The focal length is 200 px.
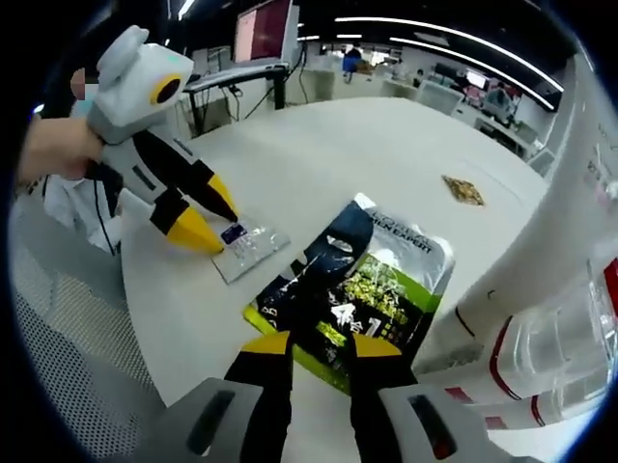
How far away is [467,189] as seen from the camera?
250mm

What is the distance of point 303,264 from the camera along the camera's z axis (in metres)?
0.156

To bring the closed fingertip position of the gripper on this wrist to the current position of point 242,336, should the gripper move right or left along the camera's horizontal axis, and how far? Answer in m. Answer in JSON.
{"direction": "left", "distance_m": 0.065}

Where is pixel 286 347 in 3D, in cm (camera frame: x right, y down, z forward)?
(-1.7, 5.2, 8.8)

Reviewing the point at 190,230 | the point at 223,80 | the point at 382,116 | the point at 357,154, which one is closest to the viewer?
the point at 190,230

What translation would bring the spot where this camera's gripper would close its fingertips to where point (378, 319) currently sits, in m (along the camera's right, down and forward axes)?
(0.027, -0.001, 0.000)

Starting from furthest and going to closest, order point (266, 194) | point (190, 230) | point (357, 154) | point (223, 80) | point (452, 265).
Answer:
point (223, 80)
point (357, 154)
point (266, 194)
point (452, 265)
point (190, 230)

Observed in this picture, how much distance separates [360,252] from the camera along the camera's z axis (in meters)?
0.165

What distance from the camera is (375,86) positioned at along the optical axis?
188.9 cm

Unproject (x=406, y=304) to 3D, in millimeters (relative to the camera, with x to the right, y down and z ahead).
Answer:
(61, 46, 134)

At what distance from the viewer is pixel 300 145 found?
302mm

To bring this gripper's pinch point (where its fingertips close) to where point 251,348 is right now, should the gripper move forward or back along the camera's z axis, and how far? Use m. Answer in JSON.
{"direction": "back", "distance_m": 0.043}

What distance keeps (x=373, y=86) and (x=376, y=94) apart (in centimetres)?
11.0

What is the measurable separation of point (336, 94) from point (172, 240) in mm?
3017

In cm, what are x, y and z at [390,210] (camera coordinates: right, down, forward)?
(7.3, -3.1, 20.5)

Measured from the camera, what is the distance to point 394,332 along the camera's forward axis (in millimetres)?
122

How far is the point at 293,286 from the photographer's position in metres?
0.144

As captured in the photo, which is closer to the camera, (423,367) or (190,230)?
(423,367)

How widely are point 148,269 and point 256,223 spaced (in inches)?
4.92

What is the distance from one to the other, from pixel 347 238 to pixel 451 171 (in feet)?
0.856

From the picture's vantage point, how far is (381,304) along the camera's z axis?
0.135 metres

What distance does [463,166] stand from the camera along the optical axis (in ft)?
1.023

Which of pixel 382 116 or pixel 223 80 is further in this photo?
pixel 382 116

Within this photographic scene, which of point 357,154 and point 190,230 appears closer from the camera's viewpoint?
point 190,230

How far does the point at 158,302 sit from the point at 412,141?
0.476 metres

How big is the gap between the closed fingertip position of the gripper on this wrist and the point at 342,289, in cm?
2.5

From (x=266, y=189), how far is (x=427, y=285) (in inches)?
7.52
